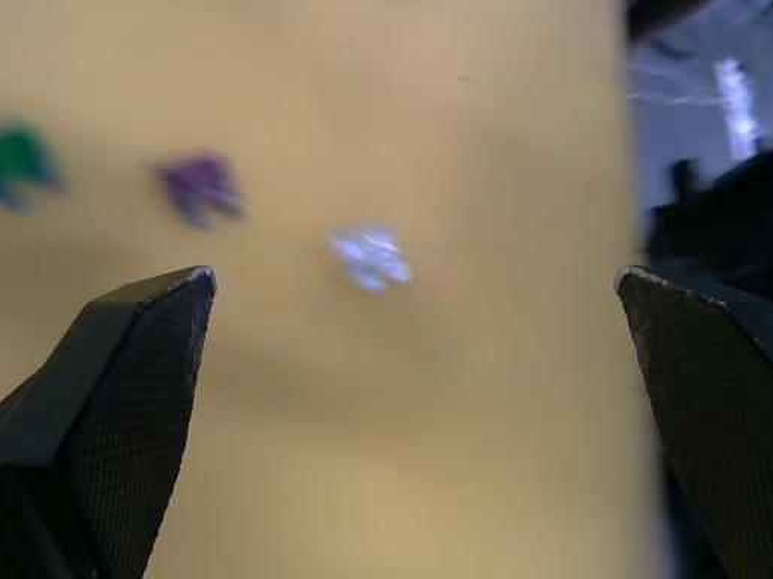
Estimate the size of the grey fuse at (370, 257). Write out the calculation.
True size: about 1.9 cm
Opposite edges: (357, 232), (386, 288)
Size in pixels = sqrt((386 - 357)^2 + (288 - 232)^2) = 63 px
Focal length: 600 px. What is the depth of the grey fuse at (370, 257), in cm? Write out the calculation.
Depth = focal length * true size / size in pixels = 600 * 1.9 / 63 = 18.1 cm
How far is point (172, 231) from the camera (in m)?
0.149
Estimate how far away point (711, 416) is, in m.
0.076
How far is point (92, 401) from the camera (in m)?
0.060
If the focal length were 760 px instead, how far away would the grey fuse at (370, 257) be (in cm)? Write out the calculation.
Depth = focal length * true size / size in pixels = 760 * 1.9 / 63 = 22.9 cm
